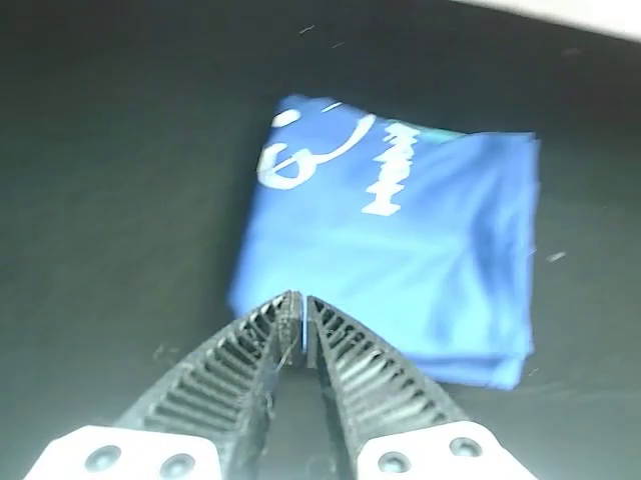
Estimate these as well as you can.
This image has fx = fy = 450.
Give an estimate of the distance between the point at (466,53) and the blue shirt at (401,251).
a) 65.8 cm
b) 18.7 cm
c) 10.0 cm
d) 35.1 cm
b) 18.7 cm
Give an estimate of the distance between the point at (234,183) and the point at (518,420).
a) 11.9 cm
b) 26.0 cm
b) 26.0 cm
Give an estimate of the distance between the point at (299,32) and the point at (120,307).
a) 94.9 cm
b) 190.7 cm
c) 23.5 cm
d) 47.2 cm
c) 23.5 cm
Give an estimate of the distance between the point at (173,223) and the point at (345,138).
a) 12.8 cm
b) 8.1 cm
a) 12.8 cm
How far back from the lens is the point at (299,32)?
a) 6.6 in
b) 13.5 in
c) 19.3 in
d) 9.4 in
b) 13.5 in
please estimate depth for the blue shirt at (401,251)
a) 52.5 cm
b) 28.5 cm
b) 28.5 cm
